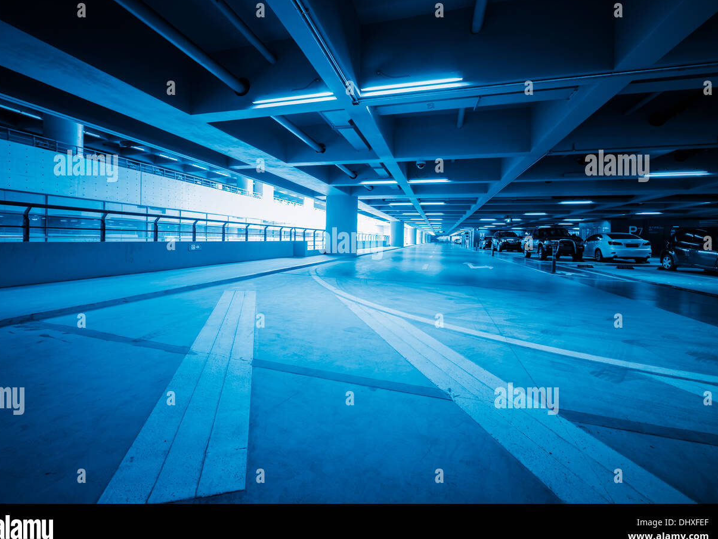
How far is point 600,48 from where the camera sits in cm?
494

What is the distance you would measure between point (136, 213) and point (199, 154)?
3527 millimetres

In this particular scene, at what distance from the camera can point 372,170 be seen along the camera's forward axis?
14971 mm

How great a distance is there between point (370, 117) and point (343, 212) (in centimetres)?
1248

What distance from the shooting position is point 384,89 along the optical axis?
5912 millimetres

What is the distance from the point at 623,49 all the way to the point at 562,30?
962mm

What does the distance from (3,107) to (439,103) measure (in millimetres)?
22748

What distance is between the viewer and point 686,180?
45.8 feet

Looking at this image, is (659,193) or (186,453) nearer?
(186,453)

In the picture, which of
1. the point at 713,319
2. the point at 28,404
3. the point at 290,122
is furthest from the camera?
the point at 290,122

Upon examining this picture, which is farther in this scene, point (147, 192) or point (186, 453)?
point (147, 192)

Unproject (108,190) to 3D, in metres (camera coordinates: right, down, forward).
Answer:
(-13.88, -4.35, 16.06)

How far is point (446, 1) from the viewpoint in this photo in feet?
16.7

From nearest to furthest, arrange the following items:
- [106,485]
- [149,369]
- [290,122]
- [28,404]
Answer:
[106,485] < [28,404] < [149,369] < [290,122]

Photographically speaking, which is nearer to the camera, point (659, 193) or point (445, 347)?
point (445, 347)

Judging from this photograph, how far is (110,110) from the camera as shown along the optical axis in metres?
7.93

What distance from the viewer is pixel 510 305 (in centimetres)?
602

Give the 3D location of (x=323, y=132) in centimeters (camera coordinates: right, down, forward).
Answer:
(-128, -482, 1050)

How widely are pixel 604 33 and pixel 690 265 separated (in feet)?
44.2

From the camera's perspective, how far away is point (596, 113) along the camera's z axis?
8646 mm
